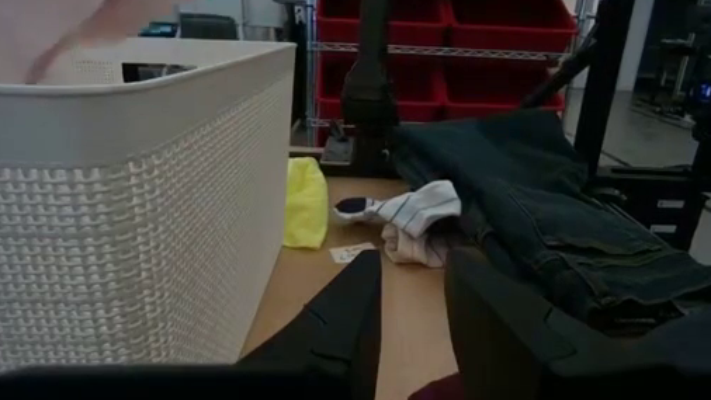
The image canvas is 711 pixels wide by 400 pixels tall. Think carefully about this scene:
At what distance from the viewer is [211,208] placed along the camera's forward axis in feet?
0.824

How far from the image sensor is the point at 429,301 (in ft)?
1.506

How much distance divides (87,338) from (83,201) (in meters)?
0.065

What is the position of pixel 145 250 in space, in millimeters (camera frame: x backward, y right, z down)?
(-186, -84, 20)

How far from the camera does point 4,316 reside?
0.192m

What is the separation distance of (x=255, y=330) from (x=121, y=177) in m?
0.255

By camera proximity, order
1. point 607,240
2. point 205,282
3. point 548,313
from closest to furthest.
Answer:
point 548,313
point 205,282
point 607,240

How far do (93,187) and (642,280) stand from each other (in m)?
0.415

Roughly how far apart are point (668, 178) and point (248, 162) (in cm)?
79.1

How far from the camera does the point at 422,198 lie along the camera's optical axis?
0.501m

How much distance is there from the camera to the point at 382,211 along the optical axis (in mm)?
526

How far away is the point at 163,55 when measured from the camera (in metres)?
0.463

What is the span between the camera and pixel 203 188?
9.19 inches

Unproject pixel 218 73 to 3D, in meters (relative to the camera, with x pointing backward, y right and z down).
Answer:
(-0.214, -0.064, -0.059)

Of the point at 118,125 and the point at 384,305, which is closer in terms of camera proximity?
the point at 118,125

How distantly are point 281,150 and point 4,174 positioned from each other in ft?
0.880

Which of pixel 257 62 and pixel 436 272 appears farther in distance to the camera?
pixel 436 272

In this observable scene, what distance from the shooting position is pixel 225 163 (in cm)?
26.2

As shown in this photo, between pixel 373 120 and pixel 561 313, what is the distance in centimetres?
67.6

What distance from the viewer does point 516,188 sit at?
51.1 cm

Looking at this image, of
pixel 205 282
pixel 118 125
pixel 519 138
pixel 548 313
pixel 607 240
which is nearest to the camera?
pixel 548 313

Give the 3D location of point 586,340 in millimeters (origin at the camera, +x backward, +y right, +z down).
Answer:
(-63, 33, 20)
